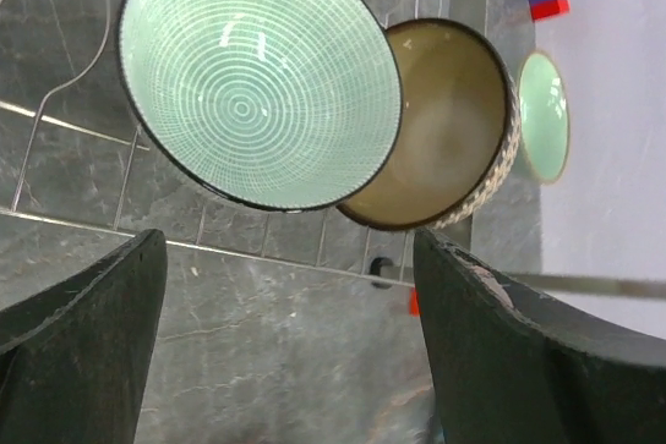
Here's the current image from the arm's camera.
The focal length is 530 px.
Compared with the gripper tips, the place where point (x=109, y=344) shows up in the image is lower.
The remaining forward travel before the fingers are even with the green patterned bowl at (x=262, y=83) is 0.093 meters.
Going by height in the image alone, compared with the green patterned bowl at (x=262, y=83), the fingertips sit lower.
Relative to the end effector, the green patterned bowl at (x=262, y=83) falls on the left.
